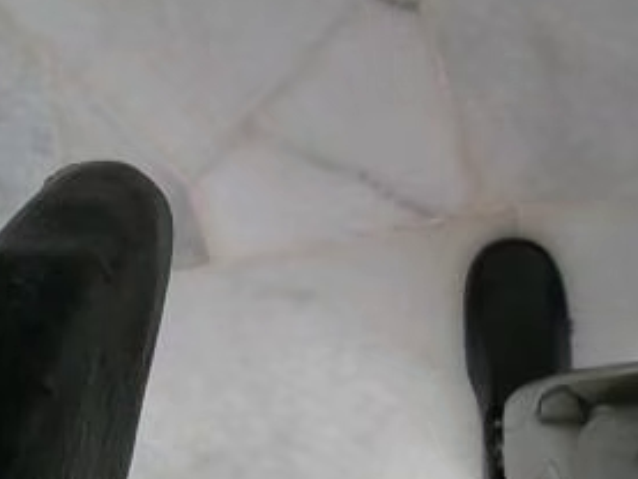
> Please tell me the depth of the spot at pixel column 468, row 219 as seen from the camera.
646 millimeters
> Report the point-to-point distance between the spot at pixel column 266, row 51 and the spot at pixel column 58, row 21.
156 millimeters
> Camera distance of the spot at pixel column 445, row 413?
660 millimeters
